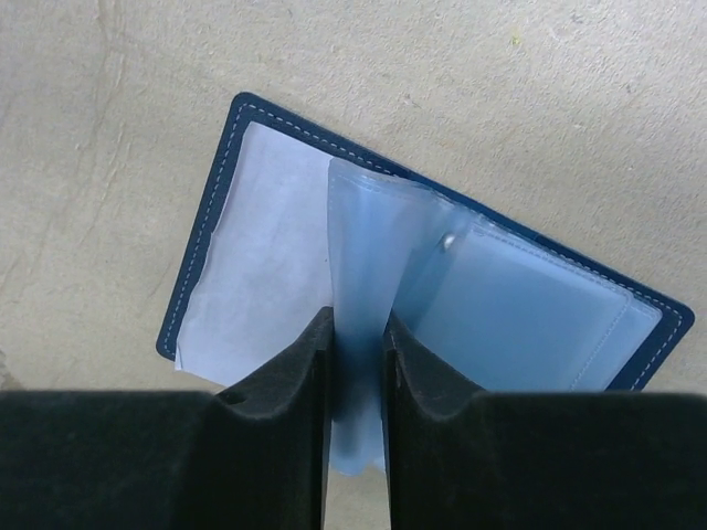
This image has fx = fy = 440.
**Question:** If I'm looking through this camera, how far away is point (336, 157)? Use millimeters. A rough figure will do. Format: JSON
**Answer:** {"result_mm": 140}

**Question:** What is the distance between the camera and point (536, 224)? Use millimeters. A rough figure will do. Format: JSON
**Answer:** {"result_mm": 138}

**Question:** Where along the depth axis is point (354, 373), counting from the camera? Use millimeters. A rough figure will do. Format: JSON
**Answer:** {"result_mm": 134}

